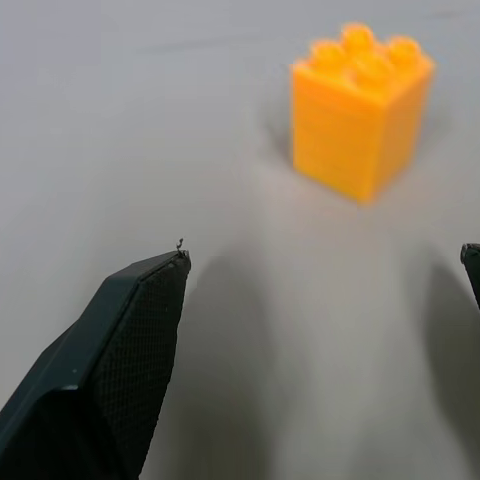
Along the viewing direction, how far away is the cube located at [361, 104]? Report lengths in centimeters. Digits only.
10.1
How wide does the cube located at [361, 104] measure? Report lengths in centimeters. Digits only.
4.1
